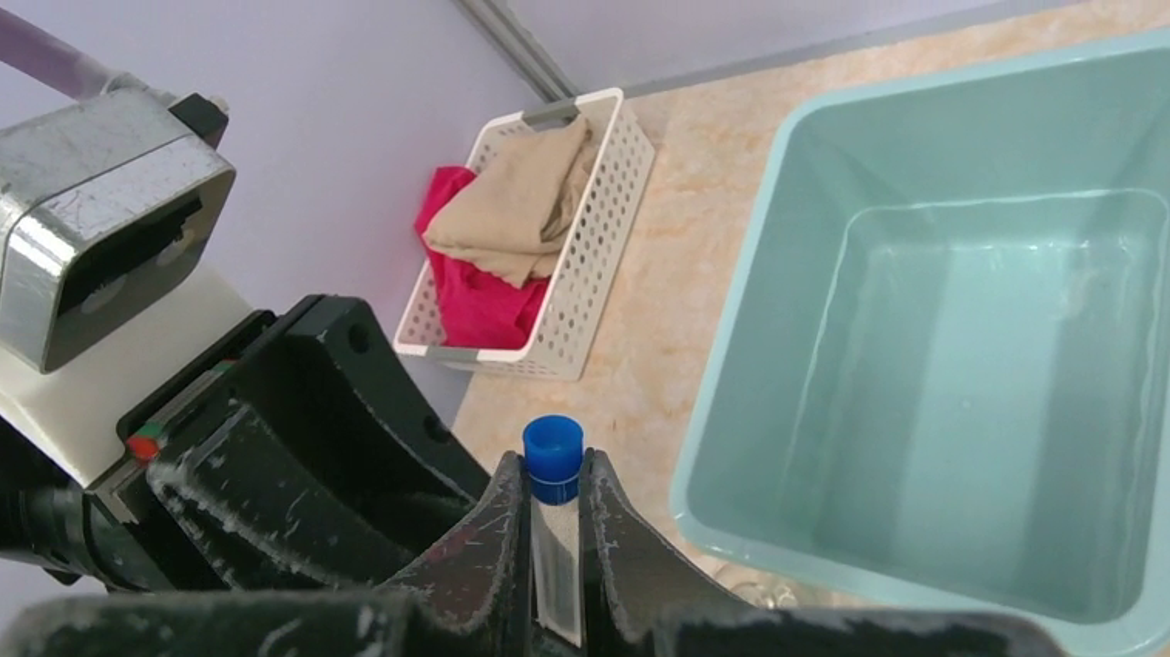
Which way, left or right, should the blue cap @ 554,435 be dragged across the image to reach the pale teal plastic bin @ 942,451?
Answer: right
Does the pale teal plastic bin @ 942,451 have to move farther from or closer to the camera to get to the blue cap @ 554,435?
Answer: closer
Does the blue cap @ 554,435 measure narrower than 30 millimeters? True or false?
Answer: true
